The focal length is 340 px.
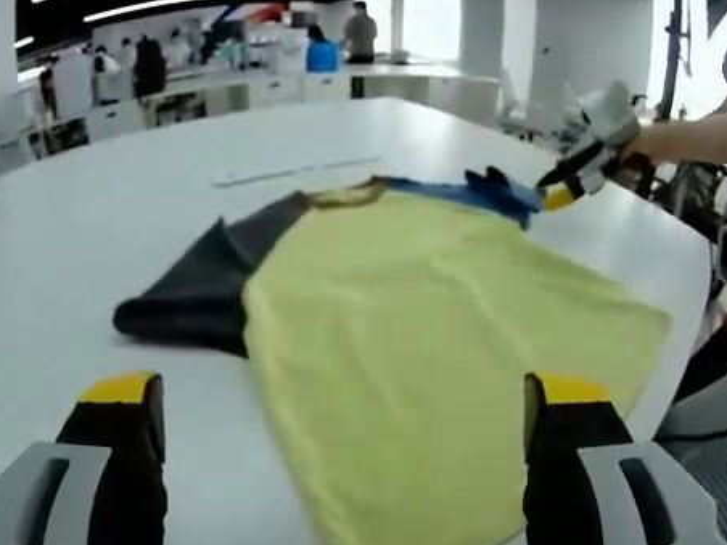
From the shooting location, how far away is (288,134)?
70.7 centimetres

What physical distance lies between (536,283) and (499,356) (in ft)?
0.355

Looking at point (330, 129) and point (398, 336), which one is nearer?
point (398, 336)

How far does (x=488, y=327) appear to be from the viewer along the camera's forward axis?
26.3 centimetres

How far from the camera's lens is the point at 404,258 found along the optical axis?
0.333m

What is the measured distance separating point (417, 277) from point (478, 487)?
0.632ft

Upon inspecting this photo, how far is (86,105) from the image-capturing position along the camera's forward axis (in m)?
1.459

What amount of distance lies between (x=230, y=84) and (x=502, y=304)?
2.414 m

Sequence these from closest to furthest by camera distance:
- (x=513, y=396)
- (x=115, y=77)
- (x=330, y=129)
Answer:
(x=513, y=396)
(x=330, y=129)
(x=115, y=77)

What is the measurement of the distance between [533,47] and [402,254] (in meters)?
4.590

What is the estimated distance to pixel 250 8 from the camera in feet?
14.603

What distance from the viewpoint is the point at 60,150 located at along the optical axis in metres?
1.535

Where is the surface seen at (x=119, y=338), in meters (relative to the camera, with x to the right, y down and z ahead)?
(-0.203, 0.062, 0.231)

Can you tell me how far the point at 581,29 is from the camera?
2.767 m

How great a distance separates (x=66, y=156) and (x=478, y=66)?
427.0cm

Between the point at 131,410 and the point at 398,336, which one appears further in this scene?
the point at 398,336

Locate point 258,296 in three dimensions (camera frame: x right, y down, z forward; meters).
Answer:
(-0.086, 0.021, 0.271)

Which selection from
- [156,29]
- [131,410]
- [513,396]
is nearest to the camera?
[131,410]

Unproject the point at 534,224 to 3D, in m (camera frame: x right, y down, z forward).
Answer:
(0.226, -0.058, 0.406)

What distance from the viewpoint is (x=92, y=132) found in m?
1.578

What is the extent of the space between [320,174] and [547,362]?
418 mm

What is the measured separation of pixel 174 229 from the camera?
0.370m

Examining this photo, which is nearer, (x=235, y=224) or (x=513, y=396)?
(x=513, y=396)
